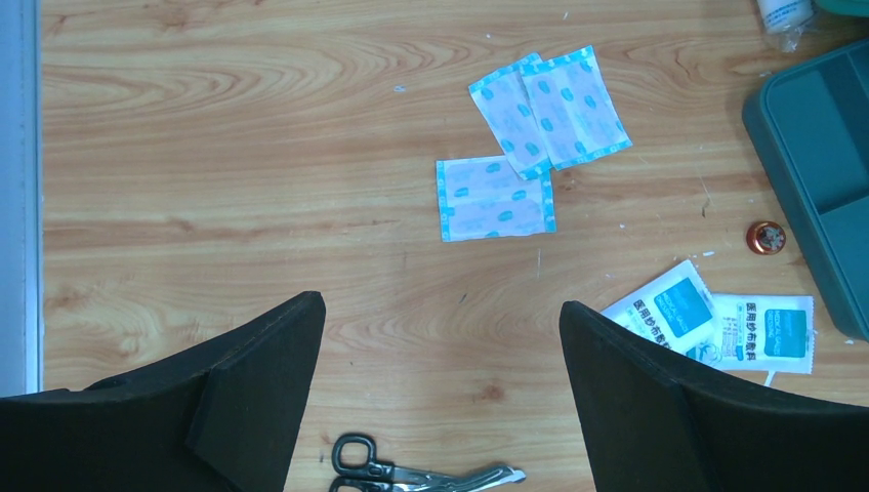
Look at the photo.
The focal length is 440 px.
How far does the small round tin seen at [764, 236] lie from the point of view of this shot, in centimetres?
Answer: Around 33.3 centimetres.
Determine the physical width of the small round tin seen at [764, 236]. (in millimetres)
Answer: 29 millimetres
